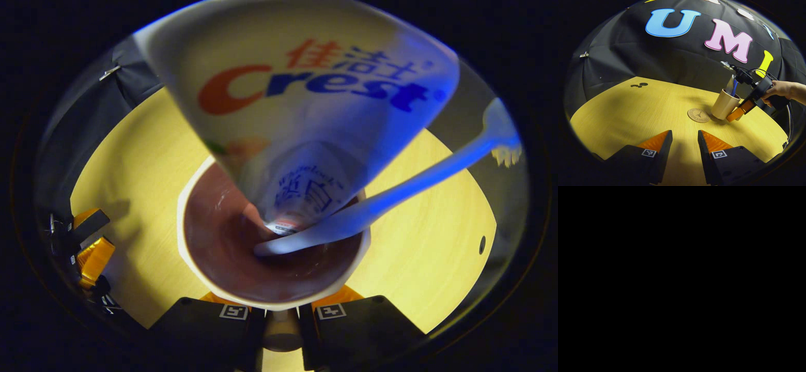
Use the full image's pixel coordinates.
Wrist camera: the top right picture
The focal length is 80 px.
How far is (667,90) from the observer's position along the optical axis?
18.19 inches

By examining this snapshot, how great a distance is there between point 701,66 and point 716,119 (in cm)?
37.8

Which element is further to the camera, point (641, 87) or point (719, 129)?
point (641, 87)

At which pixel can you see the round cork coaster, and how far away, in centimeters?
(698, 115), 29.8 centimeters

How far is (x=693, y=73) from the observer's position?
53.5 centimetres

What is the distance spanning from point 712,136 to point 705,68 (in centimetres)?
48.4

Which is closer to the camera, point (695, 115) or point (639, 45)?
point (695, 115)

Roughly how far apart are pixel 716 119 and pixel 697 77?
359 mm

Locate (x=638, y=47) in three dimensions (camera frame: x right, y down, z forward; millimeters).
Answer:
(-289, -338, 407)

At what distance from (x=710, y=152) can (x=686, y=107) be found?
0.900 ft

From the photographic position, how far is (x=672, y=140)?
0.17 m

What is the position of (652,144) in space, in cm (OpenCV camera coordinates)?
(-4.2, 8.1, 9.0)

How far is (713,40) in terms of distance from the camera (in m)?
0.38

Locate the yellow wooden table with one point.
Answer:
(638, 113)

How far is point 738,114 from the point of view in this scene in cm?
21.7

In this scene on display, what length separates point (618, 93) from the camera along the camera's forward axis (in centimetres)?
29.4

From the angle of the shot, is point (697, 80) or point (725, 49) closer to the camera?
point (725, 49)

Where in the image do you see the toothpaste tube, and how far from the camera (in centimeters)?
[730,84], 25.9 centimeters

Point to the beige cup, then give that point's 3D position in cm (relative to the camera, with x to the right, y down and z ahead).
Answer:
[724, 104], at (14.2, 4.5, 25.0)

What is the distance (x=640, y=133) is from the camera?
16.8 cm

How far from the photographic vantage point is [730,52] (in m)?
0.41
